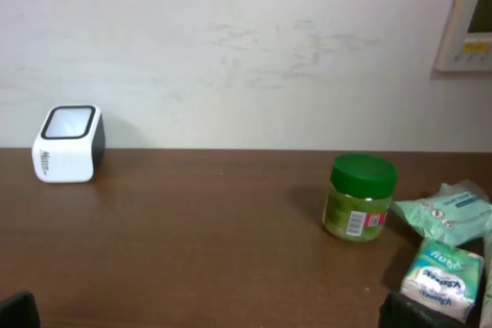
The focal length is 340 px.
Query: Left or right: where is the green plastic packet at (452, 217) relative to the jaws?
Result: right
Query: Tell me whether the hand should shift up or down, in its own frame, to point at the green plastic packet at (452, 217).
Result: down
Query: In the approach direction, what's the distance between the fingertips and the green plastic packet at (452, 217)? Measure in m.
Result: 0.249
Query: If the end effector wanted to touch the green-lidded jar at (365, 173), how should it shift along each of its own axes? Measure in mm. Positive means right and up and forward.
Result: (165, -62, 254)
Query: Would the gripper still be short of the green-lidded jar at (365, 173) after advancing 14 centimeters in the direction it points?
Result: yep
